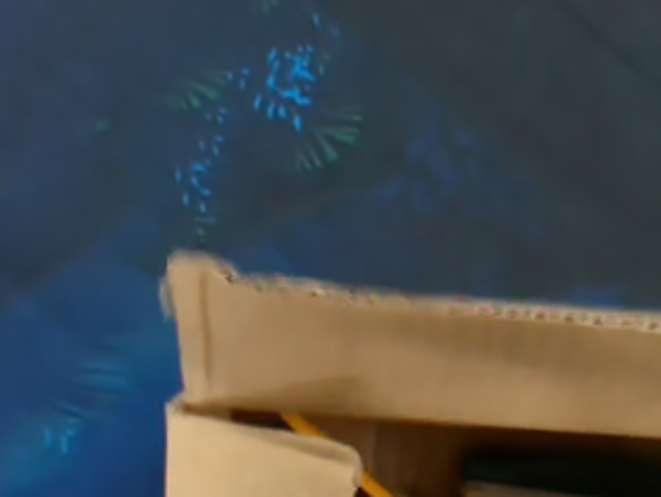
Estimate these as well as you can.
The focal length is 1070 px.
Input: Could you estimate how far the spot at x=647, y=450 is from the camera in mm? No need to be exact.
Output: 410 mm
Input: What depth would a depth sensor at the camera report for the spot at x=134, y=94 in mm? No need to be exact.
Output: 428 mm
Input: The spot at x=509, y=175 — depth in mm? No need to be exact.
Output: 425 mm
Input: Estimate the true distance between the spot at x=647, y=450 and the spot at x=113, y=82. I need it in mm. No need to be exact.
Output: 252 mm
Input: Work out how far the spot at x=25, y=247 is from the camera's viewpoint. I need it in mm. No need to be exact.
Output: 428 mm
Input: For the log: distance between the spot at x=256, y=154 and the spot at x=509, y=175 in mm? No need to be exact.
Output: 100 mm
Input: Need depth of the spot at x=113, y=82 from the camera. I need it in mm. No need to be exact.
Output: 428 mm
